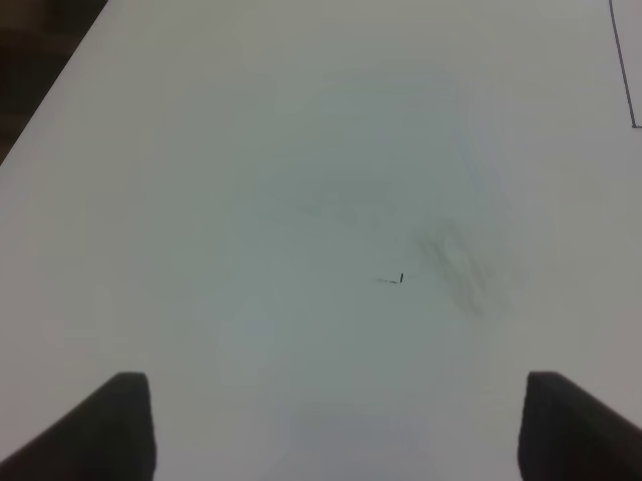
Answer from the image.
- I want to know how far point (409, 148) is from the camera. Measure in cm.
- Approximately 47.6 centimeters.
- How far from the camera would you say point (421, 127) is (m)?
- Roughly 0.488 meters.
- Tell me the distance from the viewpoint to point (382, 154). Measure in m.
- Roughly 0.472 meters from the viewpoint.
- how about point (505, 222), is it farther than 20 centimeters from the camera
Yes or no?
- Yes.
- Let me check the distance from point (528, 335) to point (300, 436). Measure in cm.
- 15.7 centimeters
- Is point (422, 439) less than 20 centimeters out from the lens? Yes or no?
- No.
